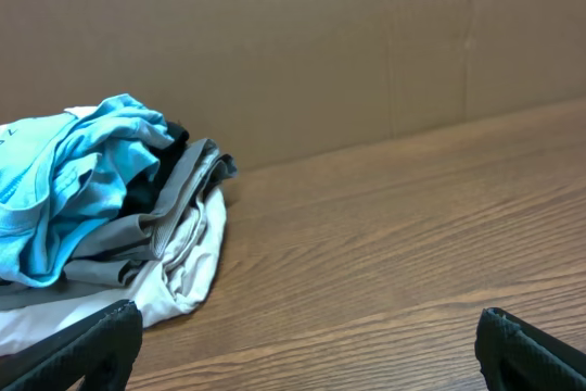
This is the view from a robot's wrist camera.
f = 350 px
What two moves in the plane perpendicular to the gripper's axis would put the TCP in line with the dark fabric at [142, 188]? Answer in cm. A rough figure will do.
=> 17 left, 8 down
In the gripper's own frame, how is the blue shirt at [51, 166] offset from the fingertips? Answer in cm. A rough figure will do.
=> 21 left, 3 down, 20 forward
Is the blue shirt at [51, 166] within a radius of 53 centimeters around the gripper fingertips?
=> Yep.
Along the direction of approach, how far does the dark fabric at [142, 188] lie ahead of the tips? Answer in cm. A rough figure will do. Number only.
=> 25
